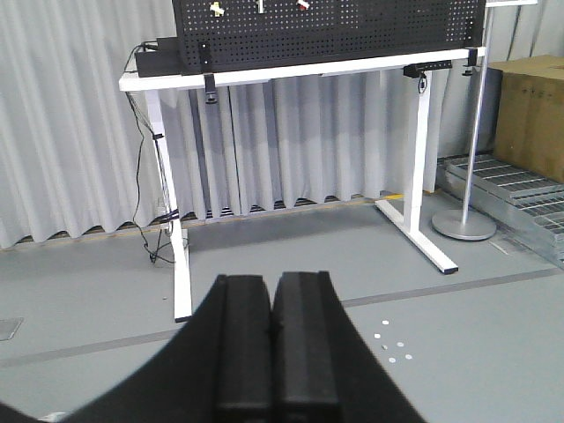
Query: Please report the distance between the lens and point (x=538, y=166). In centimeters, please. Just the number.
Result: 204.5
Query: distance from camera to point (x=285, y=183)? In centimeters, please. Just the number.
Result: 223.5
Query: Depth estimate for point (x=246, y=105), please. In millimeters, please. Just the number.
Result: 2056
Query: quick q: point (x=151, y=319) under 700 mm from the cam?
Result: nope
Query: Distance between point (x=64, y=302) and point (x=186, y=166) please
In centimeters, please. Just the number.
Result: 80.2
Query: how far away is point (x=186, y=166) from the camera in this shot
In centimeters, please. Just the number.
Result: 212.5
